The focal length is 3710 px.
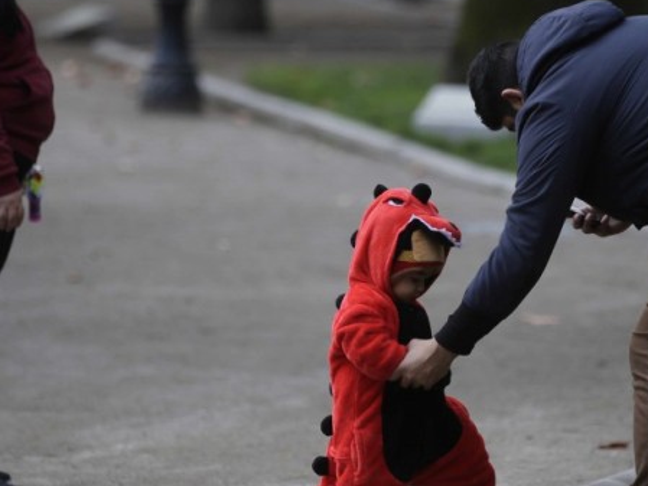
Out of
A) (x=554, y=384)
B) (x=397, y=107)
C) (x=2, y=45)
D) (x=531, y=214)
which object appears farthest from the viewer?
(x=397, y=107)

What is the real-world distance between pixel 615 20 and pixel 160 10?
813 inches

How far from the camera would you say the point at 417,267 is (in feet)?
30.8

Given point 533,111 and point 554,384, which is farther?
point 554,384

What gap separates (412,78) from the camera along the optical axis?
3292 centimetres

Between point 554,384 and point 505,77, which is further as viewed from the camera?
point 554,384

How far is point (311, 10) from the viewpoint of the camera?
46355mm

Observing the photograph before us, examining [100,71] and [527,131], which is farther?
[100,71]

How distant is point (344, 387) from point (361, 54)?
93.1ft

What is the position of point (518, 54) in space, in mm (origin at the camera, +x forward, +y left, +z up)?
(9214, -484, 470)

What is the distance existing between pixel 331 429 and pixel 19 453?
3.62 m

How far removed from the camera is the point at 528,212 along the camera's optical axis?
8833 mm

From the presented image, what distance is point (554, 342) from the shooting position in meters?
16.7

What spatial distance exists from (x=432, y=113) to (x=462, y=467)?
57.3 ft

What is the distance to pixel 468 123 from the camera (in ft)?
87.7

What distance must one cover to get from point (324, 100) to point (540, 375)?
591 inches

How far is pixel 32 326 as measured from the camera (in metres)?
16.8

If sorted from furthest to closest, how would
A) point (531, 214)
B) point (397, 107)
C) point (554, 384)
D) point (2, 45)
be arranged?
point (397, 107) > point (554, 384) > point (2, 45) > point (531, 214)

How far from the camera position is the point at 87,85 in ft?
105

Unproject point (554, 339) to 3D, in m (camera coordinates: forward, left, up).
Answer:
(16.78, -1.05, -0.44)

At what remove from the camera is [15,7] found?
1140 centimetres

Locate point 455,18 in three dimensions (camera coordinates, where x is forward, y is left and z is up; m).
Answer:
(45.40, -1.61, 2.76)

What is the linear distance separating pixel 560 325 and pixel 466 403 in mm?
2684
